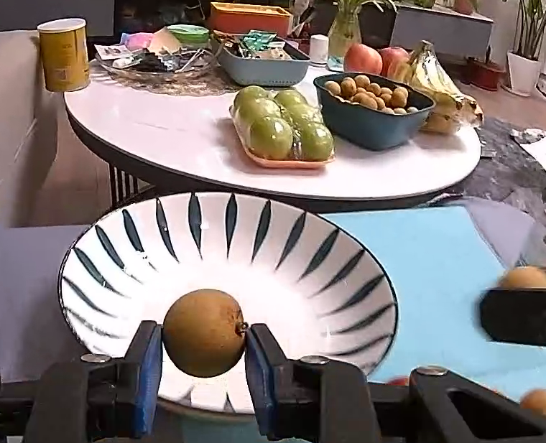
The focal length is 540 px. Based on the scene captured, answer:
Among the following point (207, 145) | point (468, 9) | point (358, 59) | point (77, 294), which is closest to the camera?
point (77, 294)

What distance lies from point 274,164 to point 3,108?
40.0 centimetres

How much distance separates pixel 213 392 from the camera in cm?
25.2

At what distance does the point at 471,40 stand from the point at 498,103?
0.386 meters

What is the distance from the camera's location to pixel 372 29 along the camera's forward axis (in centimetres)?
262.6

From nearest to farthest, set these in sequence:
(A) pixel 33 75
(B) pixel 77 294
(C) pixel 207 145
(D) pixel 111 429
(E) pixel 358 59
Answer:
(D) pixel 111 429 → (B) pixel 77 294 → (C) pixel 207 145 → (A) pixel 33 75 → (E) pixel 358 59

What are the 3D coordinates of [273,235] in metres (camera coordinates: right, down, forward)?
(0.000, 0.009, 0.359)

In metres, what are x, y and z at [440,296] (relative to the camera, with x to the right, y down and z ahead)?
(0.118, 0.052, 0.364)

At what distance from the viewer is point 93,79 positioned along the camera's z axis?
959 millimetres

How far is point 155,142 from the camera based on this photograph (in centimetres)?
76.1

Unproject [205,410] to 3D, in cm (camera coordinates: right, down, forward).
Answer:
(-2.7, 7.9, 21.5)

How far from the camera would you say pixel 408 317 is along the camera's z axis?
1.110 ft

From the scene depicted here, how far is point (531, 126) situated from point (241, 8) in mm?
2011

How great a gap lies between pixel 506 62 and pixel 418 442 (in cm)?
358.7

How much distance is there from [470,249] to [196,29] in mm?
954

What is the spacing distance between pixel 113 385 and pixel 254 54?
38.96 inches

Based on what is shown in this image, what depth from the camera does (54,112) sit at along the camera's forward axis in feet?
3.557

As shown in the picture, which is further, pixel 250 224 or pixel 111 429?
pixel 250 224

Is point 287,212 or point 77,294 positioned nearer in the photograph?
point 77,294

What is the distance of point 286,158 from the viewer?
0.725 m

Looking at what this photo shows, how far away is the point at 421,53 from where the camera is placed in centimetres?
100.0

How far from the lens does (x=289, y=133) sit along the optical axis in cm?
72.3
